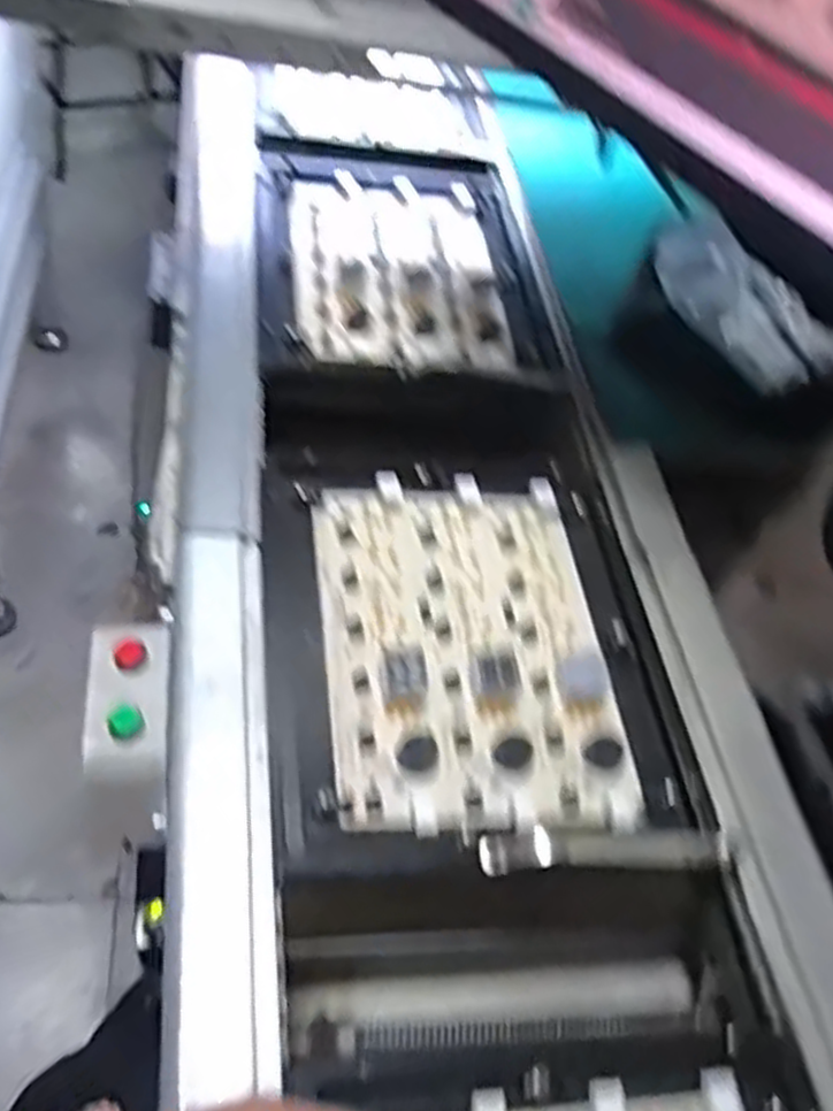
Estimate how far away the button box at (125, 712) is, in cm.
45.1
